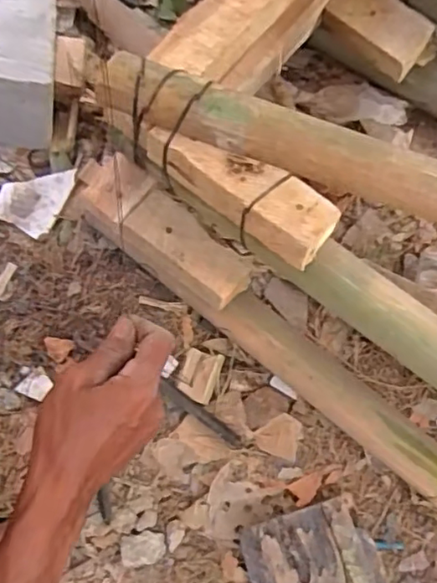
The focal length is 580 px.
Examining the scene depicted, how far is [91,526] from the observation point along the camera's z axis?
592mm

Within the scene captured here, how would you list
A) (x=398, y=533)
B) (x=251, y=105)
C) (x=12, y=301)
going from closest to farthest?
(x=251, y=105) → (x=398, y=533) → (x=12, y=301)

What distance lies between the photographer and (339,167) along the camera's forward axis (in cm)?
54.0

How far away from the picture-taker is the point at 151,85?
0.543 meters

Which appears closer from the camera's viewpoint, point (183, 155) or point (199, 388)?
point (183, 155)

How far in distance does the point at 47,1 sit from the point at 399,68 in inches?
16.00

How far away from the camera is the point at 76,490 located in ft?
1.226

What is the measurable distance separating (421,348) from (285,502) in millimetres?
221

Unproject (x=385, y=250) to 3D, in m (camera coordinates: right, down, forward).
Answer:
(0.199, -0.044, 0.717)

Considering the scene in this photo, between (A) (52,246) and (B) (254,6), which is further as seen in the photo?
(A) (52,246)

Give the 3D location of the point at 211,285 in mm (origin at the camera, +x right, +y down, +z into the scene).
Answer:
(-8, -2, 607)

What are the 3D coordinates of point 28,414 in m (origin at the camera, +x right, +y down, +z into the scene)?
(-0.216, 0.141, 0.636)

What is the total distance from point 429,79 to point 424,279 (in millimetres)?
239

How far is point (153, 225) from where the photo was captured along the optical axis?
629mm

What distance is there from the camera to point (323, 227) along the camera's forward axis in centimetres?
52.7

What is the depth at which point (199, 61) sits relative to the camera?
594mm

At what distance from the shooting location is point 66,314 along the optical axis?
0.674 metres

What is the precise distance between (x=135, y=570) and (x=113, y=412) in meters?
0.293

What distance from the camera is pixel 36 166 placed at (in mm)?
747

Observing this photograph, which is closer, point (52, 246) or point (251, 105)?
point (251, 105)

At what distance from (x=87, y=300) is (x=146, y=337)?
0.905 feet

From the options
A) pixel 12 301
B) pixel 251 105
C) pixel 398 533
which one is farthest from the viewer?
pixel 12 301

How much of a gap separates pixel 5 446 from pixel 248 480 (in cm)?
27.6
